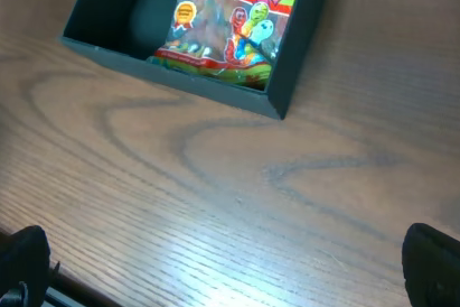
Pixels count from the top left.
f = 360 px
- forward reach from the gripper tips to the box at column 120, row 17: 12.5 inches.
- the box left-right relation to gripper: Left.
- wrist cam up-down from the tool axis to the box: 0.5 inches up.
